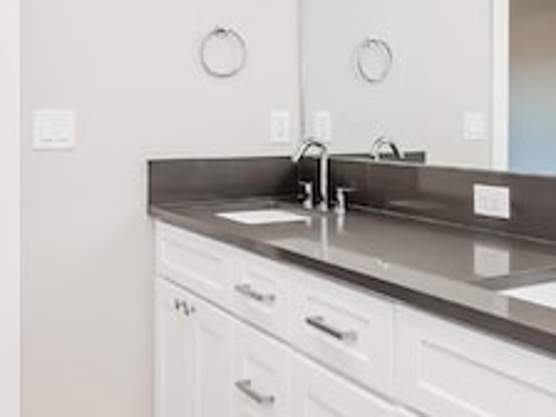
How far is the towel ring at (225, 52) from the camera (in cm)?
253.7
